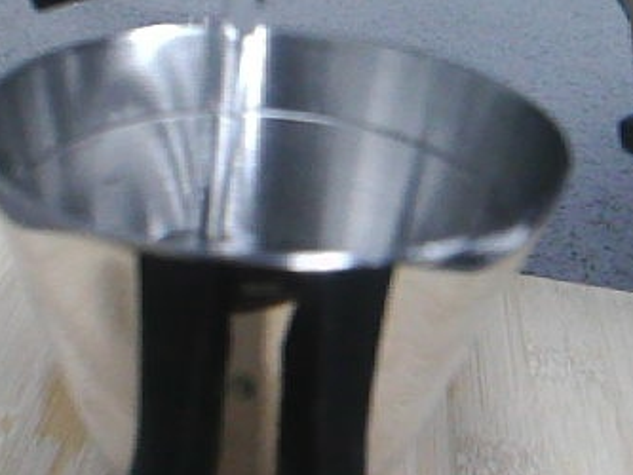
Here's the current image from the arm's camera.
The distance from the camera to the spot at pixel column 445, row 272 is 2 inches.
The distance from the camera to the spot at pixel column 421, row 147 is 3 inches.
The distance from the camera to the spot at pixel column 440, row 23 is 21 inches.
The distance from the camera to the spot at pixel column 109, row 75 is 3 inches.
